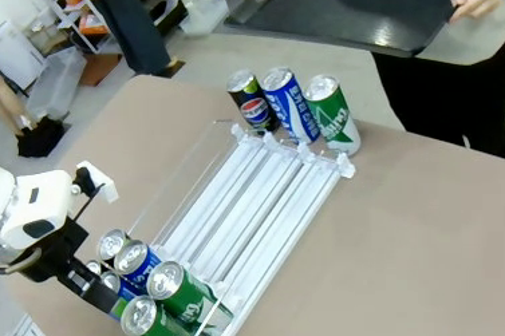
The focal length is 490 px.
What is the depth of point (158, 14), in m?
3.06
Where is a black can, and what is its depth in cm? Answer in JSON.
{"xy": [243, 86], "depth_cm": 75.0}
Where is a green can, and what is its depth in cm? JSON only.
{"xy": [186, 296], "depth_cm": 57.5}
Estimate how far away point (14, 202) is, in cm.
44.1
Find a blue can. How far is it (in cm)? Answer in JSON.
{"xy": [281, 89], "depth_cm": 69.0}
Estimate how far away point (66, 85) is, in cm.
311.7
